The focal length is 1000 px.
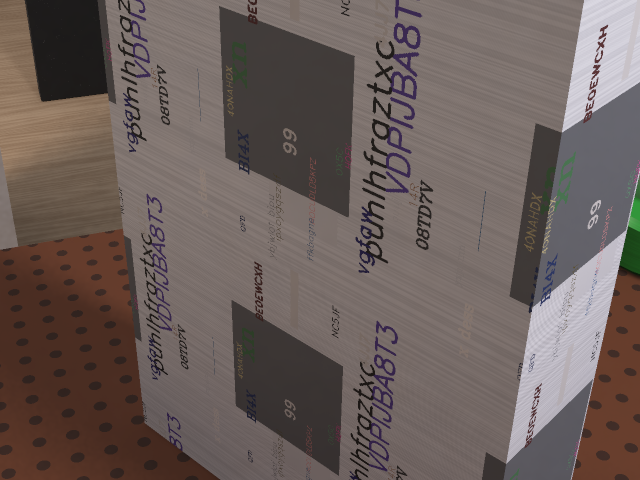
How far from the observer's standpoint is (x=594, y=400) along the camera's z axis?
19.51 inches

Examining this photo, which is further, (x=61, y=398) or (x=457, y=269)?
(x=61, y=398)

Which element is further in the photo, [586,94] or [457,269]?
[457,269]

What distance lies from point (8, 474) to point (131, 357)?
91 mm

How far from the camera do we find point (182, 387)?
436mm

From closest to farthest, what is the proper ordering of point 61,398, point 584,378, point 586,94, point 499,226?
point 586,94
point 499,226
point 584,378
point 61,398

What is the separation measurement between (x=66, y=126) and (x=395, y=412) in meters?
2.051

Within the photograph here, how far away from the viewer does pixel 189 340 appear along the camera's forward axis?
41.6cm

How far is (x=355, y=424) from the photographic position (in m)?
0.360

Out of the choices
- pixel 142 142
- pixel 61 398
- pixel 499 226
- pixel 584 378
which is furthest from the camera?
pixel 61 398

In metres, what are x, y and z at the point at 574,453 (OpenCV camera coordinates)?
(0.093, 0.078, 0.365)

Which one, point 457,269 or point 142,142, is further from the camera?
point 142,142

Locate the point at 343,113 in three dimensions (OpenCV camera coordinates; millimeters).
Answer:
(7, -38, 299)

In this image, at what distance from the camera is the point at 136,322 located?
0.441 metres

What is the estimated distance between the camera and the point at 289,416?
387mm

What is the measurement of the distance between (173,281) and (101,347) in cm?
13.6

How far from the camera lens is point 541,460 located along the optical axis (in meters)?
0.339

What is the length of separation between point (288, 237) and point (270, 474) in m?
0.123

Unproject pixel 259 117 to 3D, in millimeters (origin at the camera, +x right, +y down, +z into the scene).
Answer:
(-20, -40, 326)

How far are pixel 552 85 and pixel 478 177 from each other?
0.123 feet

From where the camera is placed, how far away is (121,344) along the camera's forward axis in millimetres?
525

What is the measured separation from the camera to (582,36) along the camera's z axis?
236 millimetres

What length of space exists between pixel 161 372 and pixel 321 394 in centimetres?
10.5
